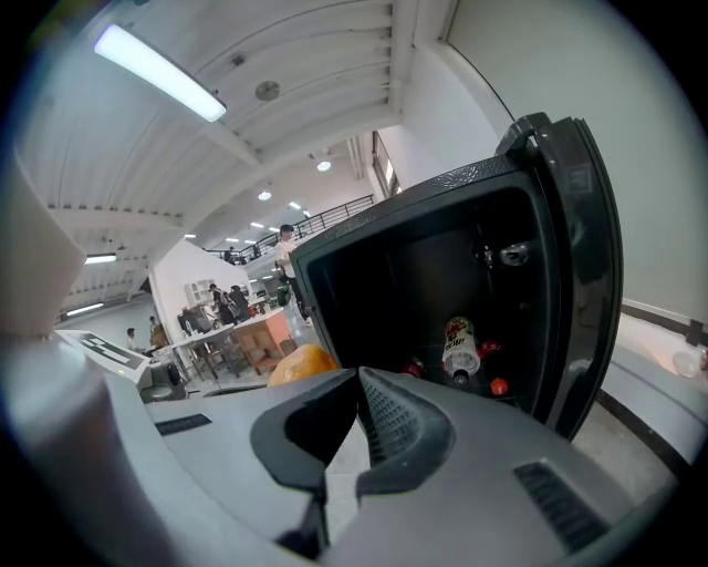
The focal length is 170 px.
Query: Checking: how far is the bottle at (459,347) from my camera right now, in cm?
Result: 34.9 cm
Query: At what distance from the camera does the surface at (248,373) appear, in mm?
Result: 2333 mm
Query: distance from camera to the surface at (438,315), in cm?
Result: 51.8 cm
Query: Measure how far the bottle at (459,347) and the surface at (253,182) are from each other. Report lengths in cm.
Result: 302.6 cm
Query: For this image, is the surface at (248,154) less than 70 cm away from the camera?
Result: no
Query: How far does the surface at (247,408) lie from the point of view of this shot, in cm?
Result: 5.4 cm
